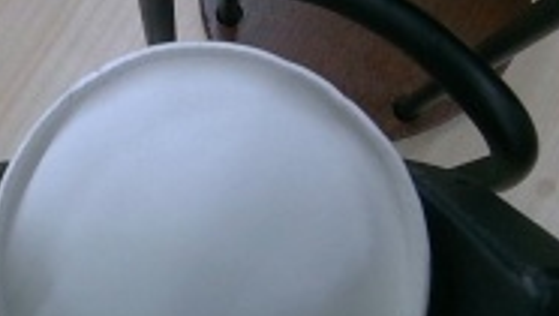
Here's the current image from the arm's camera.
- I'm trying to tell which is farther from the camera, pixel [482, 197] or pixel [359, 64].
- pixel [359, 64]
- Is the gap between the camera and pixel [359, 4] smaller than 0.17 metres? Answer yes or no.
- yes
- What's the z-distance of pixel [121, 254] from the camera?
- 0.075 metres
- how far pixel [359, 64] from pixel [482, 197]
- 0.131 metres
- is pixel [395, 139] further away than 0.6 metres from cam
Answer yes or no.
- no
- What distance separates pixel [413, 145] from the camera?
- 0.230 metres
